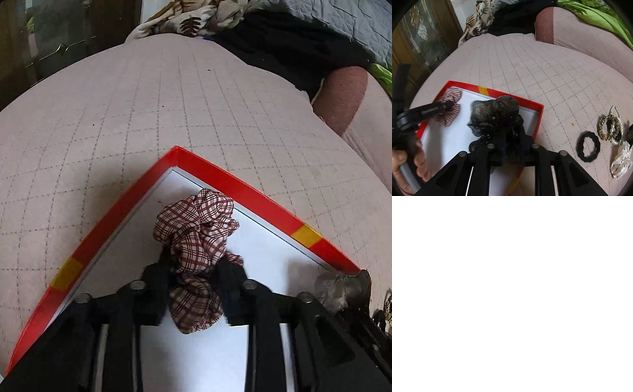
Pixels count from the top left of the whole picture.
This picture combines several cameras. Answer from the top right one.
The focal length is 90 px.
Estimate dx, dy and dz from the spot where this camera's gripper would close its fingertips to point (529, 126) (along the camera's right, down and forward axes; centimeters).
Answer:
(2.9, 0.1, 1.7)

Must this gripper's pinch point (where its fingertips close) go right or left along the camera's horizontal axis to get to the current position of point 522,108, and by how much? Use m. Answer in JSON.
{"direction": "right", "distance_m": 0.020}

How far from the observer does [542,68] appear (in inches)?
8.95

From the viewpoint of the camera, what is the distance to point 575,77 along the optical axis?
193mm

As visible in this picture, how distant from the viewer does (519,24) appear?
1.230 feet

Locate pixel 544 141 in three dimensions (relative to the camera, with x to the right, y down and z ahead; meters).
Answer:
(0.054, 0.060, 0.134)

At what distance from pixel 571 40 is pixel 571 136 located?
40.6cm

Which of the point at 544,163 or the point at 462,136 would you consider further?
the point at 462,136

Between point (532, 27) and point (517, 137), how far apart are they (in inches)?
21.29

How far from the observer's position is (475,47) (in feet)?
1.32

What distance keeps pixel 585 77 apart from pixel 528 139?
0.794ft

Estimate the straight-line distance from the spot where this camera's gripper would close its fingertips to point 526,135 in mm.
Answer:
40

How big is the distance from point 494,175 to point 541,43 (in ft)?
1.50

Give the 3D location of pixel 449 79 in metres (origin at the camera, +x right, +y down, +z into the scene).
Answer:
(-0.234, -0.093, 0.287)

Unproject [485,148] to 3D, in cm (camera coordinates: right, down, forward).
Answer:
(-2.2, 3.8, 7.1)

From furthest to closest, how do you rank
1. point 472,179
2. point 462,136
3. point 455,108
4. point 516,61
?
point 516,61, point 455,108, point 462,136, point 472,179

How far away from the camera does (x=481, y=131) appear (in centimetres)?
10.7

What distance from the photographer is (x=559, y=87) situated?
0.18 m

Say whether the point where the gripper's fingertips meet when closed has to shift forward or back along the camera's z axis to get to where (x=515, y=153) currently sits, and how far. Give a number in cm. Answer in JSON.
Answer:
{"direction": "back", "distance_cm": 3.3}

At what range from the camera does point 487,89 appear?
0.572 feet

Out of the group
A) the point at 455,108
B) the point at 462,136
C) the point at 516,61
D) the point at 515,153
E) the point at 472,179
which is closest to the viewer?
the point at 472,179

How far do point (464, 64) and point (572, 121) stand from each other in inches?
16.01

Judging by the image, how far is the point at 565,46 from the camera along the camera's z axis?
12.43 inches

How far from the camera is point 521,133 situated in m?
0.10

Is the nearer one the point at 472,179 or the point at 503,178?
the point at 472,179

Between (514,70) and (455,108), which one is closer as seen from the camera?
(455,108)

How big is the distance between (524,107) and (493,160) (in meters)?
0.12
